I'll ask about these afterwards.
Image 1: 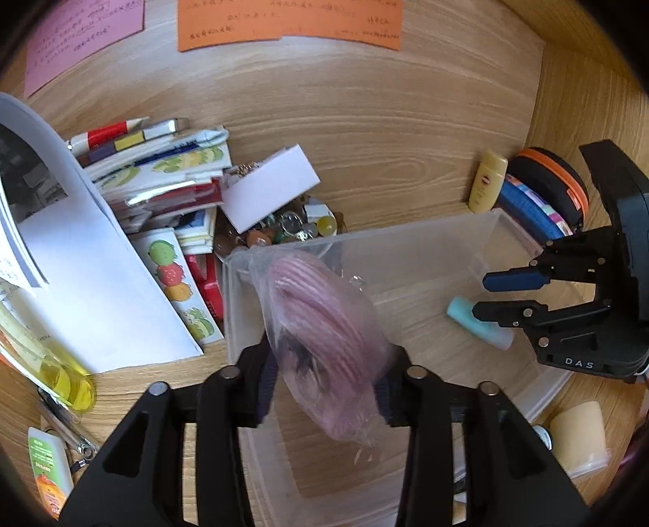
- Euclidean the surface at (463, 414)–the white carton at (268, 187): 171 millimeters
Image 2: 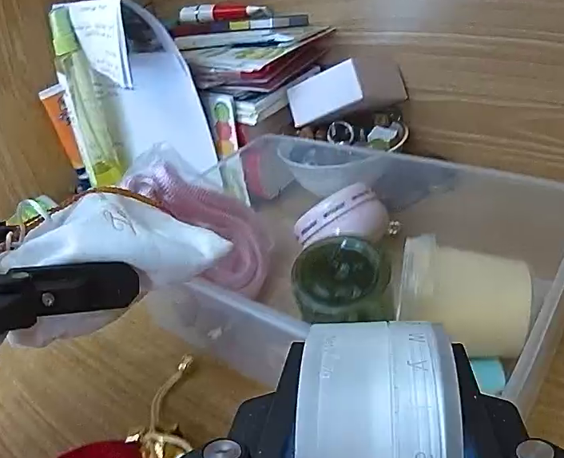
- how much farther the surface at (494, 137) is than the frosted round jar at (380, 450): 301 millimeters
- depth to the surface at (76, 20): 399 millimeters
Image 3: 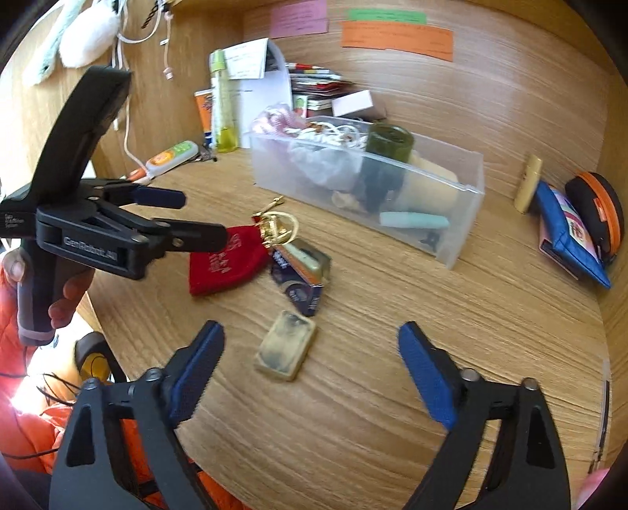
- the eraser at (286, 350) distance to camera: 128 millimeters
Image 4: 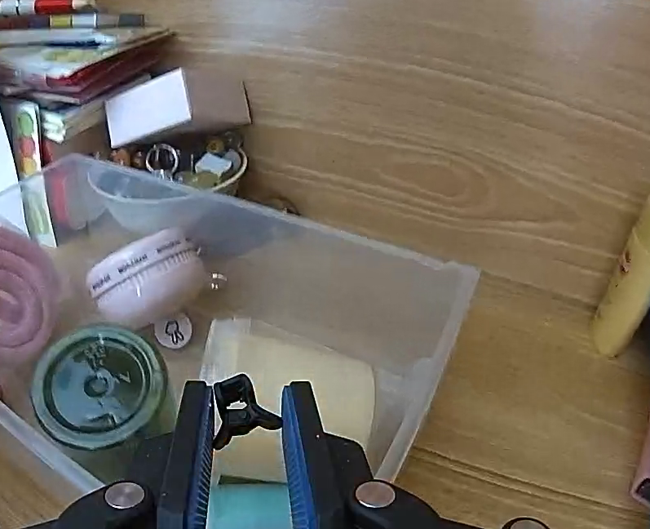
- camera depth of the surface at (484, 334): 300 millimeters
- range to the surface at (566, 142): 281 millimeters
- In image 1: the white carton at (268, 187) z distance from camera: 167 millimeters
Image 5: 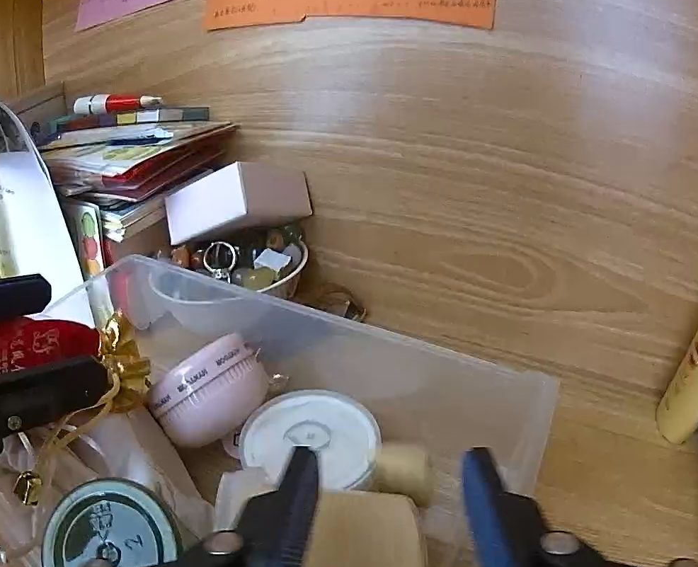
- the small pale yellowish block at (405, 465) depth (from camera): 170 millimeters
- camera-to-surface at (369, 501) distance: 128 millimeters
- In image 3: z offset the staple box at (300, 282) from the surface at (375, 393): 35 millimeters
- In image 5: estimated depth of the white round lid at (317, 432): 188 millimeters
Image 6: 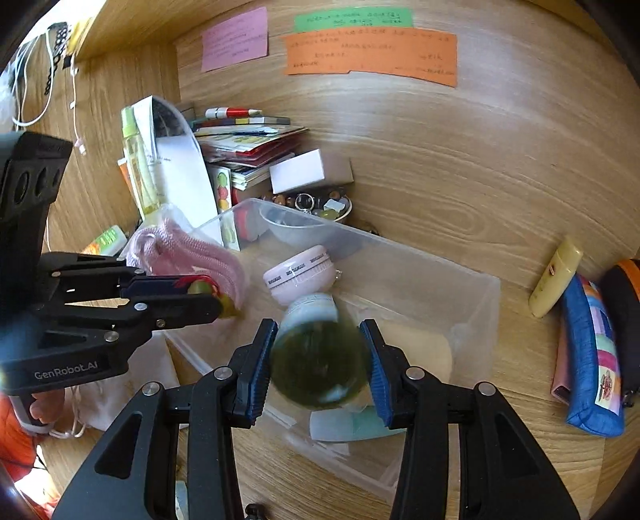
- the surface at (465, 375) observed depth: 123 millimeters
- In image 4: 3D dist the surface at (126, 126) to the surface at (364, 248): 184 millimeters
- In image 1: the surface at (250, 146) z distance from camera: 206 millimeters
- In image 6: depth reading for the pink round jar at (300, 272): 190 millimeters
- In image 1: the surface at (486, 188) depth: 300 millimeters
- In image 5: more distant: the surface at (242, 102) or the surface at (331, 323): the surface at (242, 102)
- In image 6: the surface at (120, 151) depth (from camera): 294 millimeters
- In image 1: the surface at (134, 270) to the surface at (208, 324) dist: 79 millimeters
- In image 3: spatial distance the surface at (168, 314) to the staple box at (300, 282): 101 millimeters
